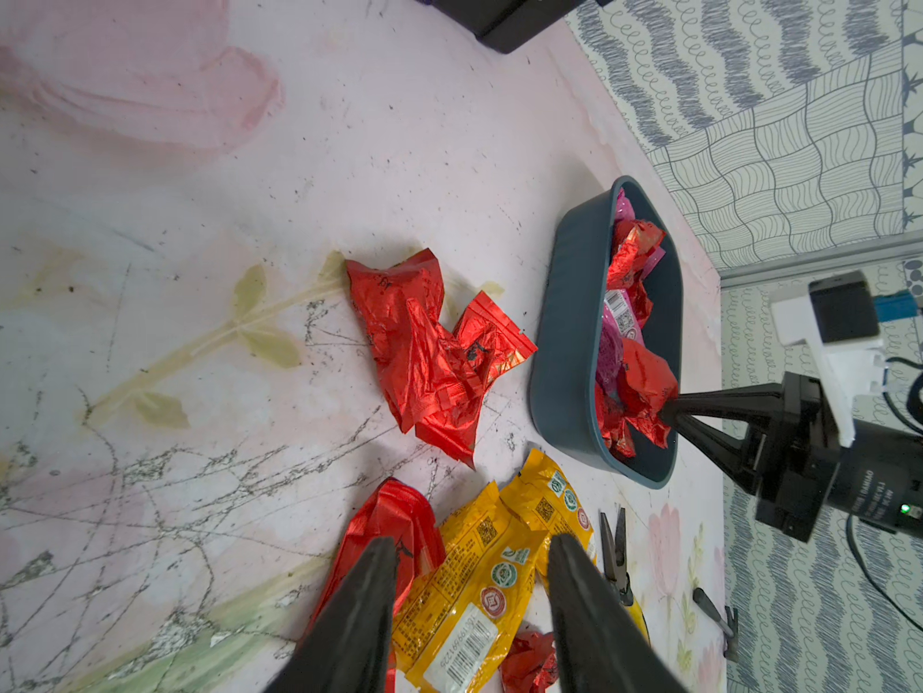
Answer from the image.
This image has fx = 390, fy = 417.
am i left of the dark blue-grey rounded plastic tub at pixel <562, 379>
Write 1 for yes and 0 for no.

1

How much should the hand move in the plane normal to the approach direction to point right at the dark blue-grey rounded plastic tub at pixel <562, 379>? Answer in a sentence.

The alignment correction needed for the dark blue-grey rounded plastic tub at pixel <562, 379> in the gripper frame is 6.7 centimeters to the right and 6.9 centimeters down.

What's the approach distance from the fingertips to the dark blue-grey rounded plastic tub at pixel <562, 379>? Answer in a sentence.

The approach depth from the fingertips to the dark blue-grey rounded plastic tub at pixel <562, 379> is about 18.4 centimeters.

